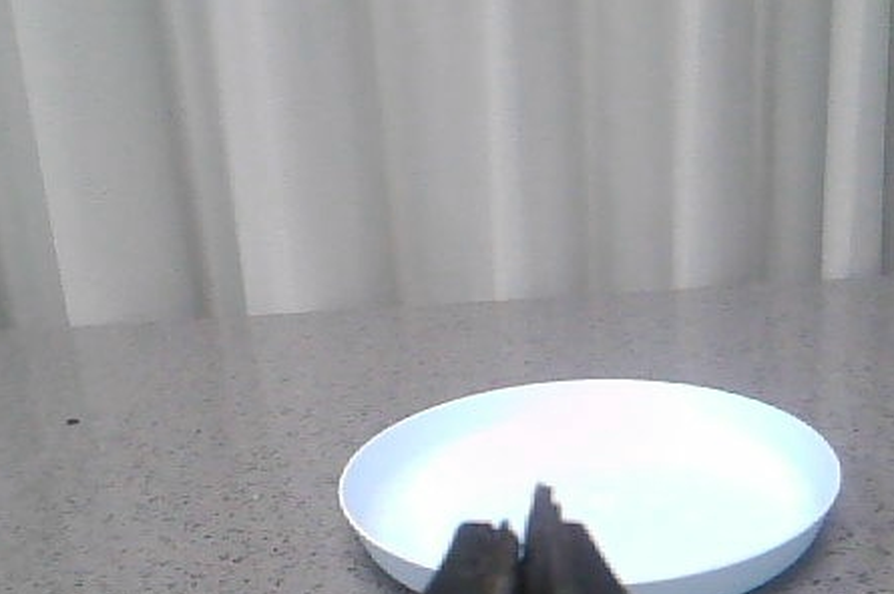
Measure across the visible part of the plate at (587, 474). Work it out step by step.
Real size ≈ 17.9 cm
Edges: (349, 462), (826, 521)
Size in pixels = √((826 − 349)² + (521 − 462)²) = 481 px
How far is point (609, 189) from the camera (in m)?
0.704
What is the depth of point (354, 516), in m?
0.345
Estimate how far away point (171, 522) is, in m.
0.391
